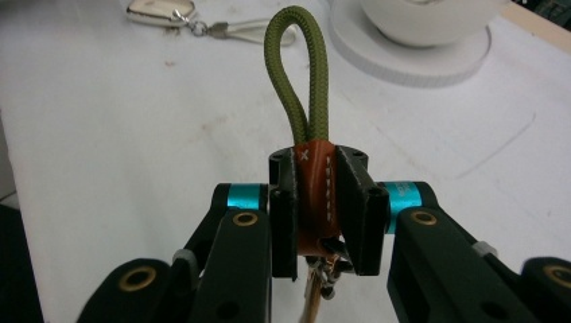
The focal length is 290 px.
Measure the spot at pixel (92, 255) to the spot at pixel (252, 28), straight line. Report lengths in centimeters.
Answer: 24.2 cm.
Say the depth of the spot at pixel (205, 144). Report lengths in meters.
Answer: 0.235 m.
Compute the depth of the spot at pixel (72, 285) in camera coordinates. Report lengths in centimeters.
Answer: 17.7 cm.
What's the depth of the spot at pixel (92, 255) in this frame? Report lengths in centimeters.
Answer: 18.7 cm.
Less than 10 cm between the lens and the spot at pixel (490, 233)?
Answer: No.
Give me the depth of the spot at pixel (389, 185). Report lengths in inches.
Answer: 3.4 in.
